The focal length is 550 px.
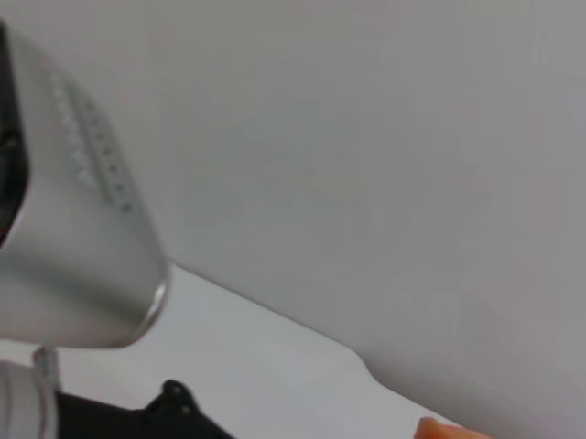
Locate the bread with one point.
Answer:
[449, 430]

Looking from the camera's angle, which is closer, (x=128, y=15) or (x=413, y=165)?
(x=413, y=165)

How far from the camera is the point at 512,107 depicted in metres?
0.351

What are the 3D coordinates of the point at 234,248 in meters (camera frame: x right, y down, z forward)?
(-0.069, 0.030, 0.594)

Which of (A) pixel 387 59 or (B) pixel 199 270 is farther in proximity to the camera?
(B) pixel 199 270

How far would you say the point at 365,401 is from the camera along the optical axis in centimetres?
49.9

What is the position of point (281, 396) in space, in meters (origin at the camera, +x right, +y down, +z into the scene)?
(-0.016, 0.159, 0.504)

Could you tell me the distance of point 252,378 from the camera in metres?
0.523

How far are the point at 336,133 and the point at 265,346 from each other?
239mm

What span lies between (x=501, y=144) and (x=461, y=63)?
59 mm

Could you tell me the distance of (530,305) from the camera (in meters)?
0.407

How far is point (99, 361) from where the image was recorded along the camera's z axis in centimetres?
54.2

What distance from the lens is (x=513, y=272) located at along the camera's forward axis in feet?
1.323

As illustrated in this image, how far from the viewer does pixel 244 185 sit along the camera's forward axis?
53.9cm

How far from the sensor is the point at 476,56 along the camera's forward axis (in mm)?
350

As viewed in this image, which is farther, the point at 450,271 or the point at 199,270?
the point at 199,270

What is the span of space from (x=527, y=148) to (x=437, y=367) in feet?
0.737

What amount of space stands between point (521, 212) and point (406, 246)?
3.95 inches
